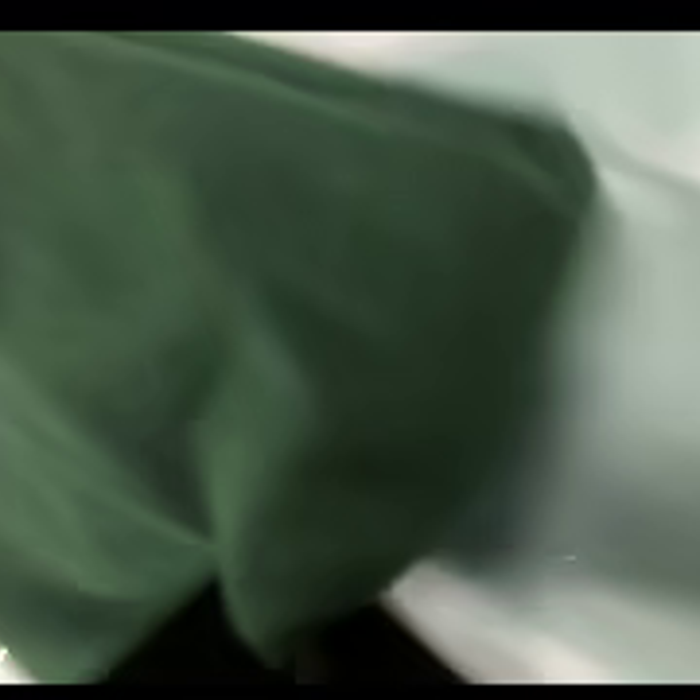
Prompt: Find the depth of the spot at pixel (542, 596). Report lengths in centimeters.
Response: 15.5 centimeters

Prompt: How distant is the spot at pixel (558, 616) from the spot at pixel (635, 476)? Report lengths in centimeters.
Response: 3.5 centimeters

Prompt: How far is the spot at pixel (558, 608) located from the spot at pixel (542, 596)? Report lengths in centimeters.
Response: 0.3 centimeters

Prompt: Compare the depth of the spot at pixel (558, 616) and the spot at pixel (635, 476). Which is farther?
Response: The spot at pixel (558, 616)

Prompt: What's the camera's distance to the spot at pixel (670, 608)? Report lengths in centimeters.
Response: 13.7 centimeters

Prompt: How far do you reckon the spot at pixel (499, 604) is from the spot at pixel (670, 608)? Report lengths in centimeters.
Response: 3.4 centimeters

